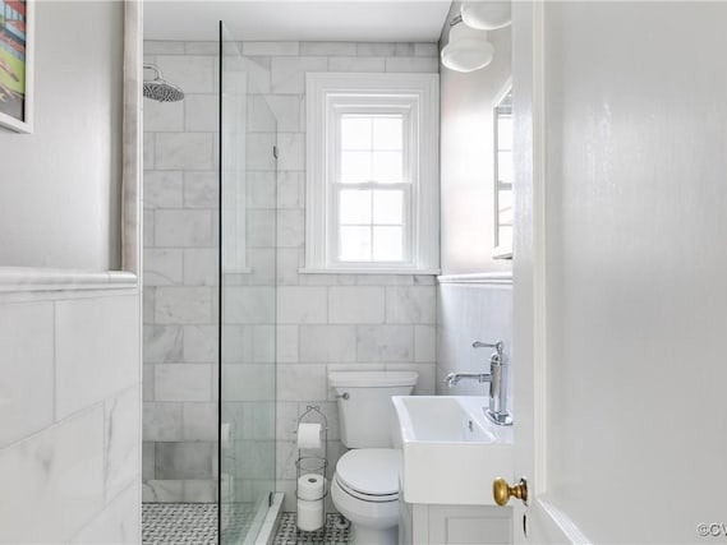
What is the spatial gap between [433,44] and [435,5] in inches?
16.3

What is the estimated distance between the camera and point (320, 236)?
3.08 meters

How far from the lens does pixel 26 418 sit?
2.44ft

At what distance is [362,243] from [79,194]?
2.28 m

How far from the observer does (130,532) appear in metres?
1.12

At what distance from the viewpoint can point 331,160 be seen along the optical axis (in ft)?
10.2

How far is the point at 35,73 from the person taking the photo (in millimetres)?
800

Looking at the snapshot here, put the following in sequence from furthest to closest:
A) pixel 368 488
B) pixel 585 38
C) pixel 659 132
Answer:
pixel 368 488 → pixel 585 38 → pixel 659 132

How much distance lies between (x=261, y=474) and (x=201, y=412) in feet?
2.08

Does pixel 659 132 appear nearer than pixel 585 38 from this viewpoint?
Yes

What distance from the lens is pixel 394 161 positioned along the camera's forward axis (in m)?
3.20

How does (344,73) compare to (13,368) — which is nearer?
(13,368)

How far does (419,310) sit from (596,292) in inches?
94.3

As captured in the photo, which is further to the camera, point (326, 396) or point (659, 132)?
point (326, 396)

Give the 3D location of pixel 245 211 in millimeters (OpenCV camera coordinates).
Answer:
(-480, -250, 2139)

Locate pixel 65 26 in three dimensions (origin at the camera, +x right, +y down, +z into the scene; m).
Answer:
(-0.50, -0.42, 0.89)

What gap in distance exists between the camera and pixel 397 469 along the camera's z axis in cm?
232

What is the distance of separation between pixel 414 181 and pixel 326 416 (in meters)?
1.48

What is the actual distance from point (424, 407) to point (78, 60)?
153 cm

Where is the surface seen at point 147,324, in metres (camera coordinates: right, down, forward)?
(-1.23, 0.30, 2.99)

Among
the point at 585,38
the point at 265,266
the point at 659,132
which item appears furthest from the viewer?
the point at 265,266

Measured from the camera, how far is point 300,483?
2655 mm

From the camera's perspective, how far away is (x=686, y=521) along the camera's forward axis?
0.50 meters
